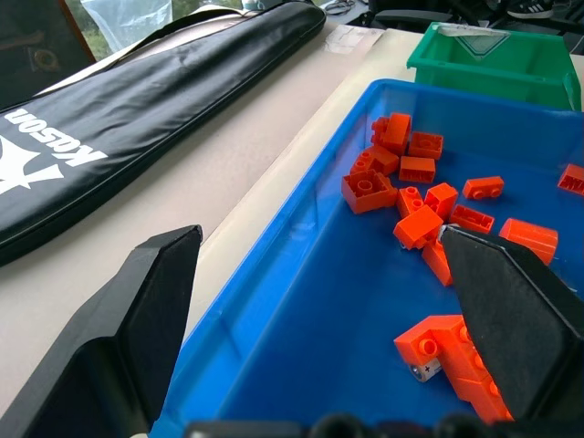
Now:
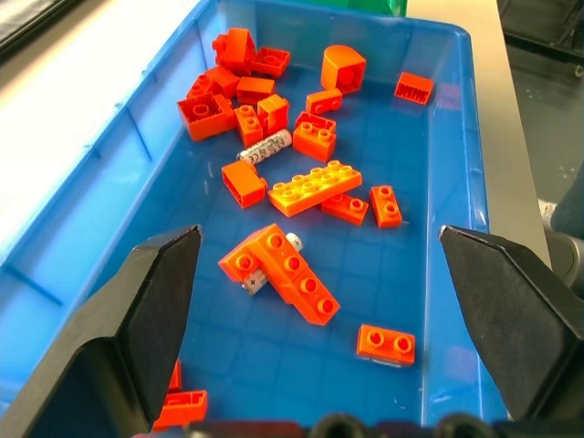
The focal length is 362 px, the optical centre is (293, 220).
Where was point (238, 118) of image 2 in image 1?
[403, 197]
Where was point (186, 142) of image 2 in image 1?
[347, 214]
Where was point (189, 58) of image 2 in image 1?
[357, 138]
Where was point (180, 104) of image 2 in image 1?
[345, 178]
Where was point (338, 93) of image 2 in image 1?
[500, 181]
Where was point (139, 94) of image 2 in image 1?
[323, 169]
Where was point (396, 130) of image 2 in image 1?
[565, 223]
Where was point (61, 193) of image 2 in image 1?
[264, 255]
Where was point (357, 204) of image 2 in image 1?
hidden
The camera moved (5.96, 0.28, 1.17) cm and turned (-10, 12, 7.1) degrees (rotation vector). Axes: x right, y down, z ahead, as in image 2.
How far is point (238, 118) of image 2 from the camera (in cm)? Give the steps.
Match in image 1: (403, 197)
Lens distortion: small
With the camera's turn undone = (403, 197) rotated by (10, -12, -7.1) degrees = (319, 126)
Shift in x = 319 - 238 = 81 px
Pixels from centre = 319 - 293 = 26 px
Depth = (focal length * move right - pixels from centre * move ahead) / shift = (362 * 5.96 - 26 * 1.17) / 81 = (2157.52 - 30.42) / 81 = 2127.1 / 81 = 26.3 cm
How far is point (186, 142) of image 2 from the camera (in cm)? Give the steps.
Match in image 1: (347, 214)
Lens distortion: small
With the camera's turn undone = (347, 214) rotated by (10, -12, -7.1) degrees = (266, 148)
Shift in x = 266 - 186 = 80 px
Pixels from centre = 266 - 293 = -27 px
Depth = (focal length * move right - pixels from centre * move ahead) / shift = (362 * 5.96 - (-27) * 1.17) / 80 = (2157.52 - (-31.59)) / 80 = 2189.11 / 80 = 27.4 cm
